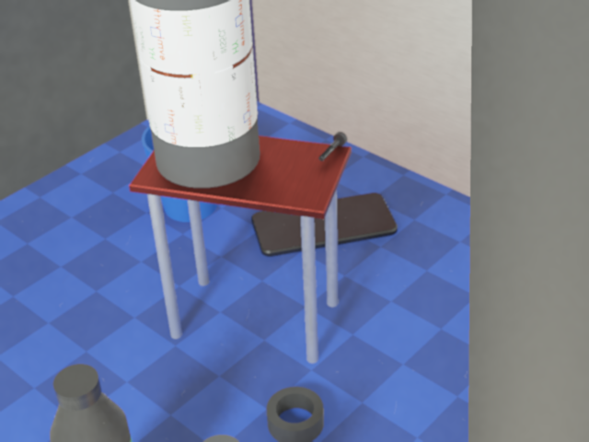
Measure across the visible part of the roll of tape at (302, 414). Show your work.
Actual size ≈ 4.7 cm
Edges: (267, 414), (323, 414)
Apparent size = 323 - 267 = 56 px
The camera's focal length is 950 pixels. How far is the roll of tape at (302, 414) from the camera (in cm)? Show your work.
Depth = focal length · actual size / apparent size = 950 · 4.7 / 56 = 79.7 cm
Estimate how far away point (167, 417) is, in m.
0.810
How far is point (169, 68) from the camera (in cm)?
70.4
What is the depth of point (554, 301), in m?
0.282
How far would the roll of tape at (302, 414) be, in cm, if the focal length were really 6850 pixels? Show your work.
Depth = focal length · actual size / apparent size = 6850 · 4.7 / 56 = 574.9 cm
